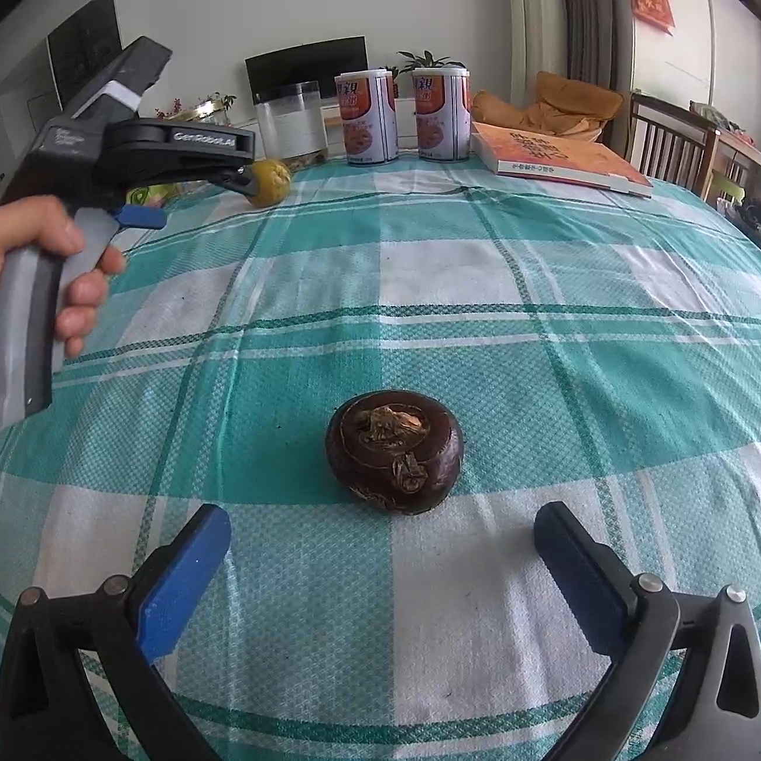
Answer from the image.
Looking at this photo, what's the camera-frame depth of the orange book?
298mm
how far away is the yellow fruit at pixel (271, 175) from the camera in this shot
269mm
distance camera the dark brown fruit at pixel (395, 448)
108mm
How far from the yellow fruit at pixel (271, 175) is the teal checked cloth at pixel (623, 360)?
310mm
